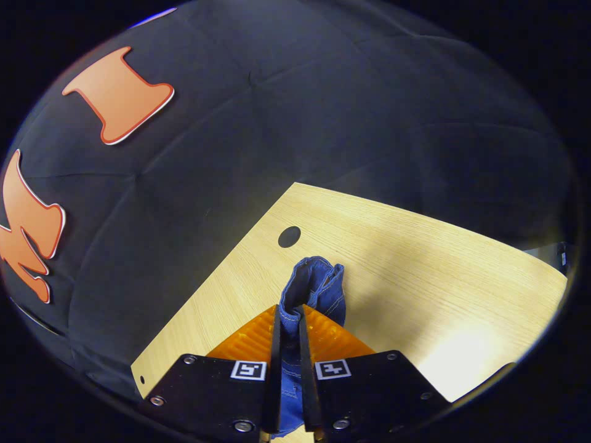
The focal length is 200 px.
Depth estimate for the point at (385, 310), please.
~254mm

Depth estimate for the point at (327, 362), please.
~61mm

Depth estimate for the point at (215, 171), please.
~607mm

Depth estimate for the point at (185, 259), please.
~661mm

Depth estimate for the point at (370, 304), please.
~276mm

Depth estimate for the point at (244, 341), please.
~84mm

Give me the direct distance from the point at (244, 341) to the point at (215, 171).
~633mm

